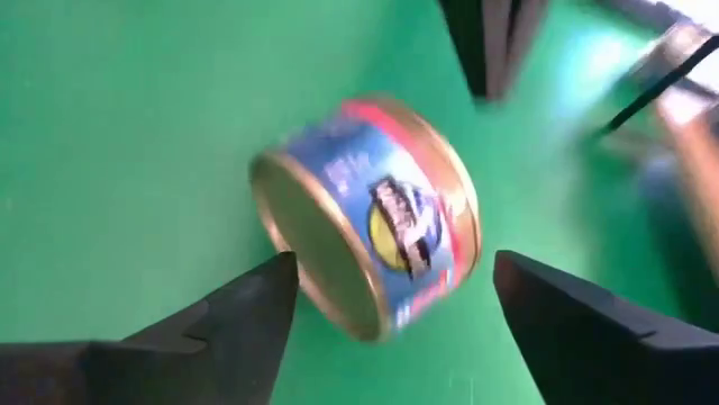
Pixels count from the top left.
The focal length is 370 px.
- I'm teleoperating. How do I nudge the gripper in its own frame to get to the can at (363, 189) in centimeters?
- Left: 1.1 cm, up: 2.4 cm, back: 0.0 cm
